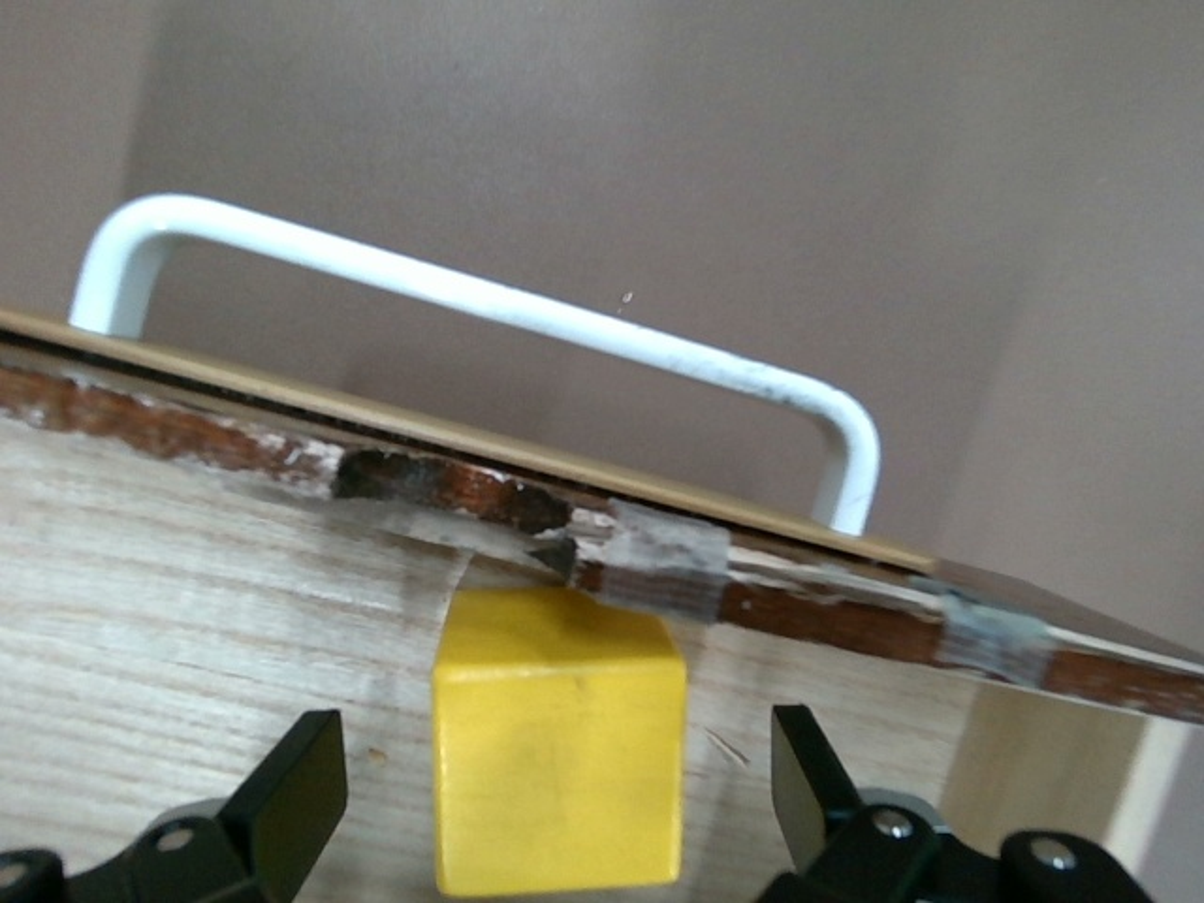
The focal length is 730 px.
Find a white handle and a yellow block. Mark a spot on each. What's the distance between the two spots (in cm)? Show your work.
White handle: pixel (136, 239), depth ~ 13.2 cm
Yellow block: pixel (557, 687), depth ~ 12.4 cm
Difference in the image plane ~ 11.1 cm
Depth difference = 13.2 - 12.4 = 0.8 cm
Total distance = sqrt(difference in the image plane**2 + depth difference**2) = sqrt(11.1**2 + 0.8**2) = 11.1 cm
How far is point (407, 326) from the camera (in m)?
0.29
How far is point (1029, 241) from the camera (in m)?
0.30
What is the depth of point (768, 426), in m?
0.31
